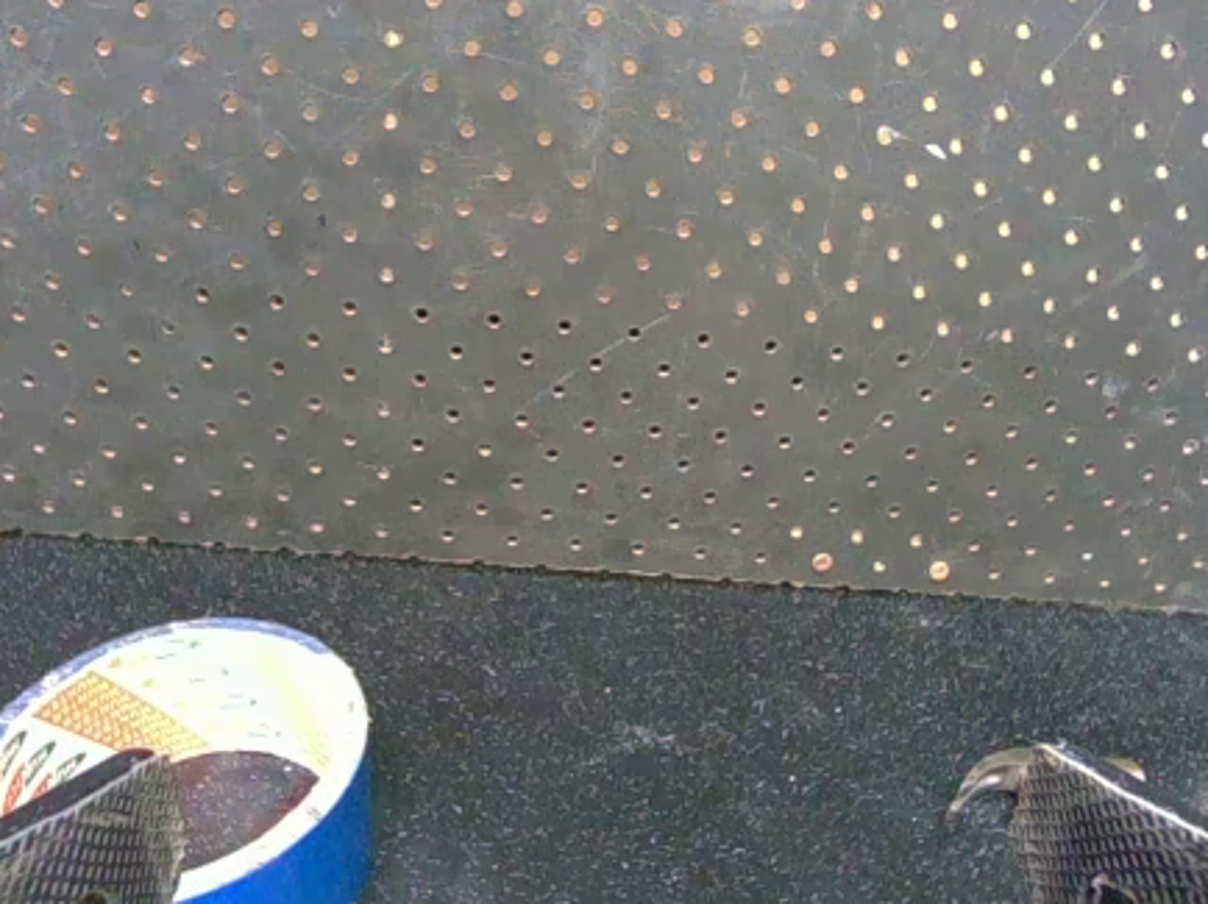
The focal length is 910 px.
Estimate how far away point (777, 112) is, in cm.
29.3
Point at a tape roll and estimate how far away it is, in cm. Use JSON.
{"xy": [226, 693], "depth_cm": 25.7}
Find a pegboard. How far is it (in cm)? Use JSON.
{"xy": [919, 282], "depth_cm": 31.9}
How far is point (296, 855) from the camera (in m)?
0.203
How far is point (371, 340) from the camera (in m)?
0.325
